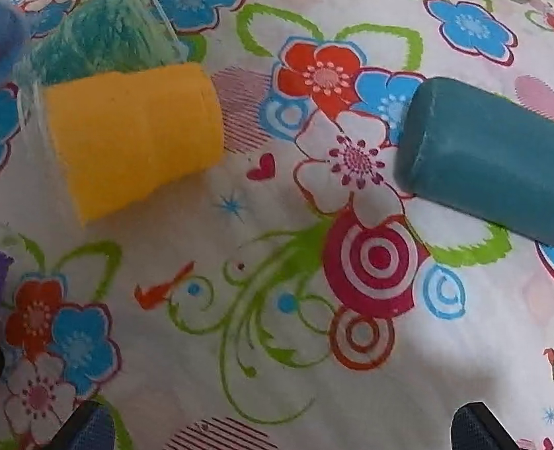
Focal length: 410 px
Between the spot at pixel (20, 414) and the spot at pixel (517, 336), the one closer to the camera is the spot at pixel (20, 414).
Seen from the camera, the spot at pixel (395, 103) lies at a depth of 9.1 inches.
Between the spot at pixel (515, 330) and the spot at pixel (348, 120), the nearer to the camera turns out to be the spot at pixel (515, 330).
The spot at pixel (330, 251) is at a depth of 7.4 inches.
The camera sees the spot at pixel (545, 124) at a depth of 6.6 inches.
